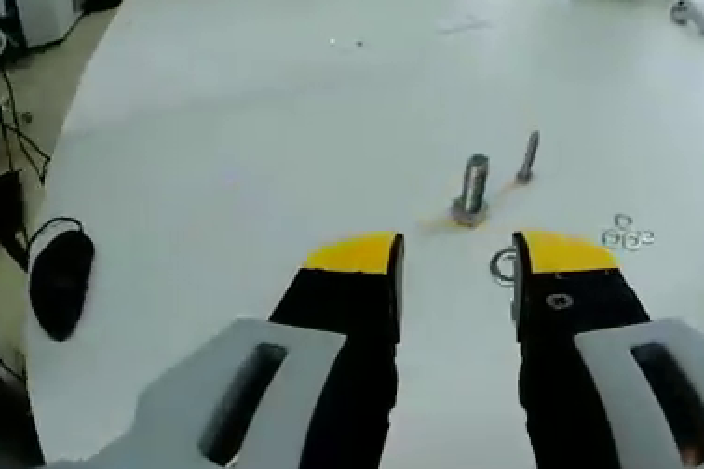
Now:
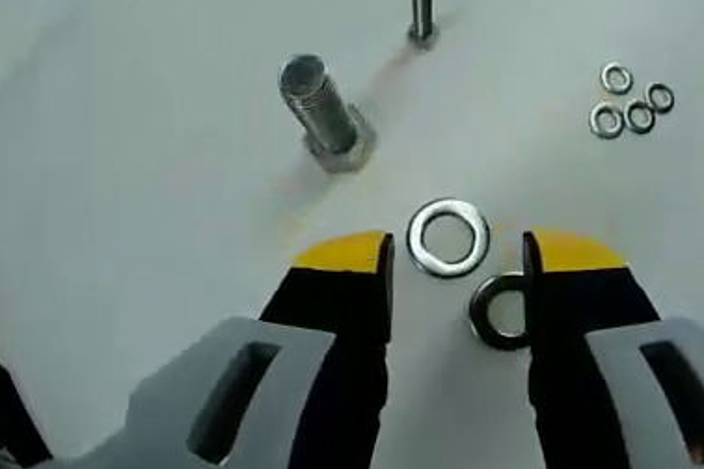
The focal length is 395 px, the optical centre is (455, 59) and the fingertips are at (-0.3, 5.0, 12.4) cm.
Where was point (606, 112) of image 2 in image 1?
[613, 235]
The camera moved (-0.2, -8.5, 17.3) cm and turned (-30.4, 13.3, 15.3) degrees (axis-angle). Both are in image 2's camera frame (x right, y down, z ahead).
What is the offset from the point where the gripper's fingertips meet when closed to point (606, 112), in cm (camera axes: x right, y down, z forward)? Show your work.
Match in image 1: (613, 235)
Lens distortion: too large to triangulate
Depth ≈ 19.5 cm
Right of the camera ≈ 7.9 cm
Down from the camera ≈ 2.8 cm
Offset = (right, down, depth) − fingertips = (7.9, 2.8, 19.5) − (-0.3, 5.0, 12.4) = (8.2, -2.2, 7.1) cm
Would the fingertips close on that exact spot? no
